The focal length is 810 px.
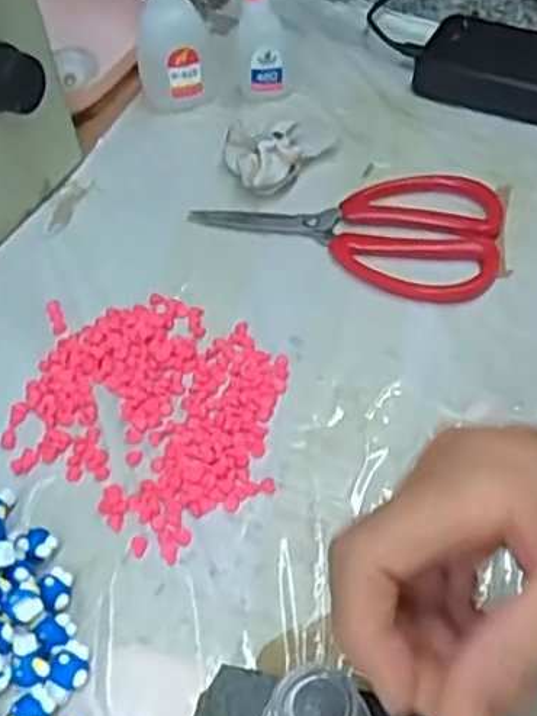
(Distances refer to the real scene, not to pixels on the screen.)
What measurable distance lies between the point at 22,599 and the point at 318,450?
136 millimetres

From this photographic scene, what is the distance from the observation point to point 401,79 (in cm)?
54.1

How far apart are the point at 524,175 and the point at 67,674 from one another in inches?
14.11

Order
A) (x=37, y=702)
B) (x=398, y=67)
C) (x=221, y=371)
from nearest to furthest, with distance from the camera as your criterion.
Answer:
(x=37, y=702) → (x=221, y=371) → (x=398, y=67)

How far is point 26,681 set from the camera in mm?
297

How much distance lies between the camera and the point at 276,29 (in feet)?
1.679

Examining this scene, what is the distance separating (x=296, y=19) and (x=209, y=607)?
0.454 metres

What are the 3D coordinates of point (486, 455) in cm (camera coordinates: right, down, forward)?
(5.6, 2.5, 20.4)

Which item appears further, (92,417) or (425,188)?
(425,188)

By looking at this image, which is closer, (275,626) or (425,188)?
(275,626)

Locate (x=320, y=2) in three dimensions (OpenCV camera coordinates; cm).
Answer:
(4.0, -27.0, 63.0)

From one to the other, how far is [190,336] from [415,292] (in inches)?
4.56

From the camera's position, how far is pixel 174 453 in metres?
0.366

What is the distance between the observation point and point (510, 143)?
0.489 metres

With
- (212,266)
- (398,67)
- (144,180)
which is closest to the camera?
(212,266)

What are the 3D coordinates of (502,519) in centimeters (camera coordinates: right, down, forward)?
(5.9, 4.1, 19.9)

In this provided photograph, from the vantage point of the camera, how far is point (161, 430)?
14.82 inches

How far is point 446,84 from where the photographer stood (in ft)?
1.688

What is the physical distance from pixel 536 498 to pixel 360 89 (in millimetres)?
401

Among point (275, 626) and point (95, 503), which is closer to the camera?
point (275, 626)

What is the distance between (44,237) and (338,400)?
200 mm

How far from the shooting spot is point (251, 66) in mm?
518

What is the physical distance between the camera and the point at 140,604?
0.325 metres
